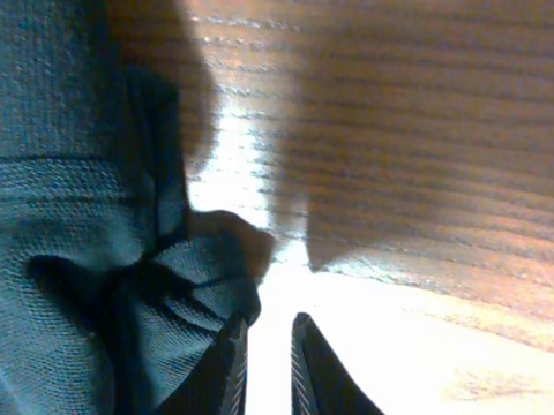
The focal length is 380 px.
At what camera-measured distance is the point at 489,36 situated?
0.084m

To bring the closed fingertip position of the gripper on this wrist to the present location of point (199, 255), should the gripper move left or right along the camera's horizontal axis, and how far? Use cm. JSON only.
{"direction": "left", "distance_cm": 1.9}

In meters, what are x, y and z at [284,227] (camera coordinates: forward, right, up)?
(0.106, 0.002, -0.006)

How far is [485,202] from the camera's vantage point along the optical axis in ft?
0.315

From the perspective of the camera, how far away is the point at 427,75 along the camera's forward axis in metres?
0.088

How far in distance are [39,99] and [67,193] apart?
18 millimetres

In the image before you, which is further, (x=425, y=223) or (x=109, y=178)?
(x=425, y=223)

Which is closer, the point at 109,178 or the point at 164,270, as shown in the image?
the point at 109,178

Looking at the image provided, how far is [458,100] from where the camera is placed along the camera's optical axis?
89 millimetres

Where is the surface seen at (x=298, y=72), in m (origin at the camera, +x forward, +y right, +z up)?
(0.092, 0.005, 0.033)

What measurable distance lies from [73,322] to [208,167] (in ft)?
0.164

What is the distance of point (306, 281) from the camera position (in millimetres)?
111

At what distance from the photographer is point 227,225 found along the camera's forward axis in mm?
109

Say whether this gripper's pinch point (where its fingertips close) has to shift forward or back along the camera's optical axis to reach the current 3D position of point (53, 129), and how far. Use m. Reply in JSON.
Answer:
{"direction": "back", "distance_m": 0.024}

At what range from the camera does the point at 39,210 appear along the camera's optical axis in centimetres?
7.3

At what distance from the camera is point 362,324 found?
11.3 cm

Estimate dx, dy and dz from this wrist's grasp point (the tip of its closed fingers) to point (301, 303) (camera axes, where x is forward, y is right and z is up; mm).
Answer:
(19, 9, 5)

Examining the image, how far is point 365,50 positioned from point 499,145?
4.0cm

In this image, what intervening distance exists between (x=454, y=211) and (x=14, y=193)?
0.101 metres

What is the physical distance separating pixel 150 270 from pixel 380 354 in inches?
2.90

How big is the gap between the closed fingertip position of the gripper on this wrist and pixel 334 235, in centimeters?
3.4

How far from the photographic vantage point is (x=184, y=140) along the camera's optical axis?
102 mm

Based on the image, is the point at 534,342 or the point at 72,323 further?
the point at 534,342

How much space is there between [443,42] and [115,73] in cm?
7.3

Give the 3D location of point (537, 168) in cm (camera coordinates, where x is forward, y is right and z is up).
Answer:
(9.2, 6.3, 0.9)
